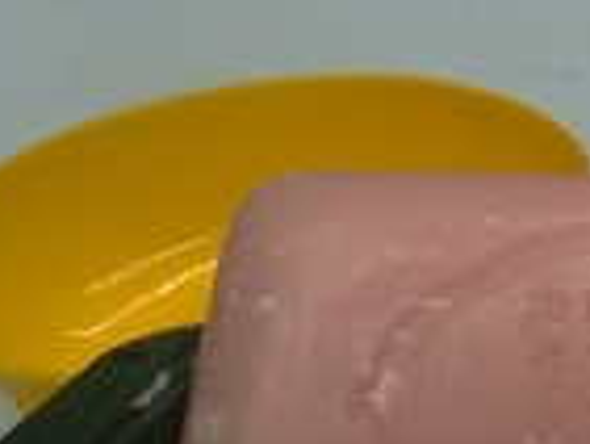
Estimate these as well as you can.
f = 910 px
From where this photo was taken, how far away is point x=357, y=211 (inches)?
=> The camera is 3.1 in from point x=357, y=211.
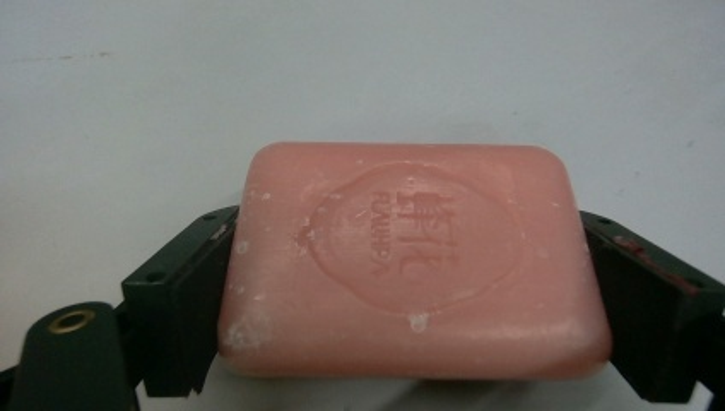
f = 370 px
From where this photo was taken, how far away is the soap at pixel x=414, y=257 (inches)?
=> The camera is 2.6 in from the soap at pixel x=414, y=257.
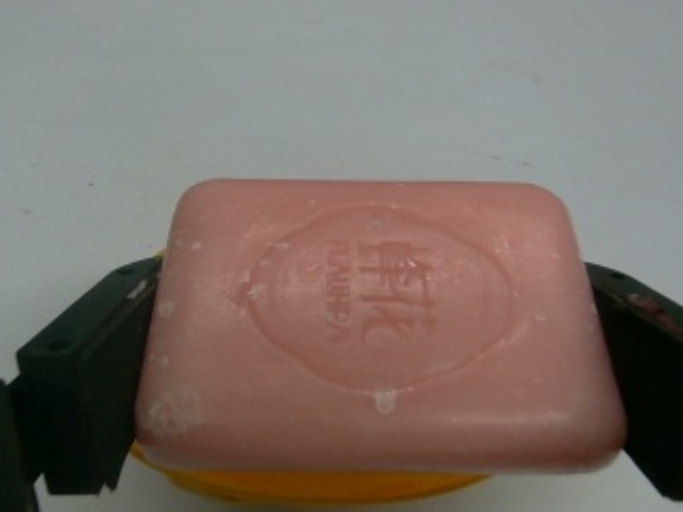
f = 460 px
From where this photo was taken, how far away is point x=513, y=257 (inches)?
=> The camera is 2.9 in from point x=513, y=257.
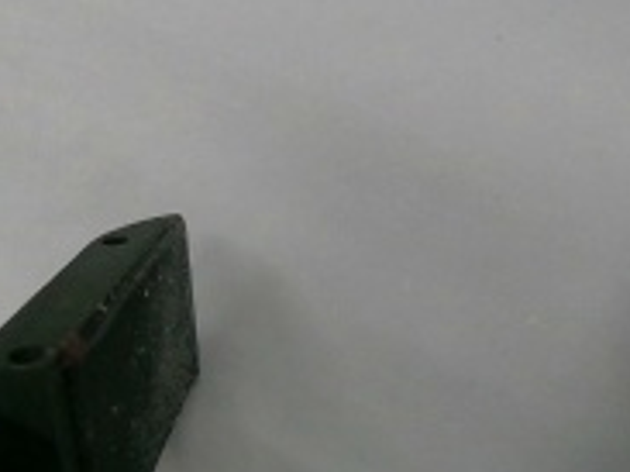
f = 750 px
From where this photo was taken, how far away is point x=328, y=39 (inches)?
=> The camera is 5.1 in from point x=328, y=39.
